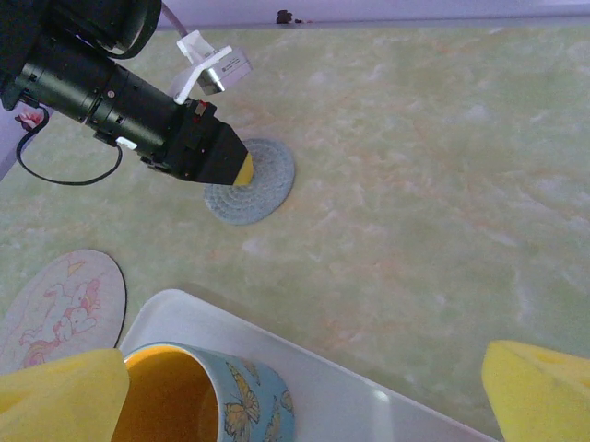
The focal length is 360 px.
Which way does the butterfly cup travel if it's shoved outward, away from the photo's middle, left or right? Left
Someone facing the camera is told to glance toward the butterfly cup. With 12 o'clock straight ahead, should they glance nearer 3 o'clock or 9 o'clock? 3 o'clock
